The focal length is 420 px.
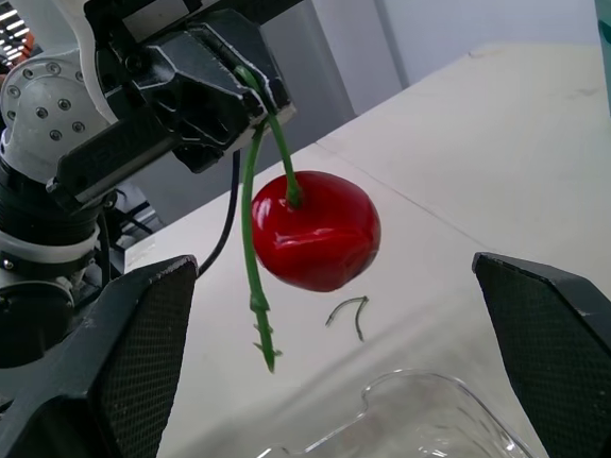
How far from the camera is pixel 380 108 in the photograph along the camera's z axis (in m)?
0.756

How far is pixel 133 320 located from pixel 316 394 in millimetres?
286

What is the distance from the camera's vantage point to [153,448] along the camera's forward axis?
0.072 metres

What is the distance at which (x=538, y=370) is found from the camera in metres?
0.077

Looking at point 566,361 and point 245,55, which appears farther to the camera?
point 245,55

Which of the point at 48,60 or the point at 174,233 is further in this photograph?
the point at 174,233

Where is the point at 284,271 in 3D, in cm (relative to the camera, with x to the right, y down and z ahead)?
(-0.5, 1.1, 10.5)

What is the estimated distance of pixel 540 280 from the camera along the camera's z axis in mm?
76

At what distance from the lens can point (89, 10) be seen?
0.404 ft

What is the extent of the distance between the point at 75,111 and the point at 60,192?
85 mm

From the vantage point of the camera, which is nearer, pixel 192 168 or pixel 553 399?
pixel 553 399

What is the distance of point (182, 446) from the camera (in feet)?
1.107

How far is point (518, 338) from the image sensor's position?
0.274ft

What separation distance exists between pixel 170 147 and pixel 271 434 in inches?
10.22

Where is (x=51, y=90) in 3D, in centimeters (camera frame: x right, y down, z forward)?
(-11.8, -6.4, 19.0)

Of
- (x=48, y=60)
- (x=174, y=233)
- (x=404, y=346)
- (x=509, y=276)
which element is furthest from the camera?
(x=174, y=233)

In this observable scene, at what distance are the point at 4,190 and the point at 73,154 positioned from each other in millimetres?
123

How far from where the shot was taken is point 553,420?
0.237 feet

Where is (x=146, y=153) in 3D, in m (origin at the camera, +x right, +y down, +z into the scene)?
(-0.051, -0.024, 0.131)

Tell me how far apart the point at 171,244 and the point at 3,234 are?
1.524ft

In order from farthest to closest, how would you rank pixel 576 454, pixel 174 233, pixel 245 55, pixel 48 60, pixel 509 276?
1. pixel 174 233
2. pixel 48 60
3. pixel 245 55
4. pixel 509 276
5. pixel 576 454

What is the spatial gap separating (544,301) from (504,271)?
0.015 m

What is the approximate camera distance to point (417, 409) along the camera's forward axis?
0.917ft
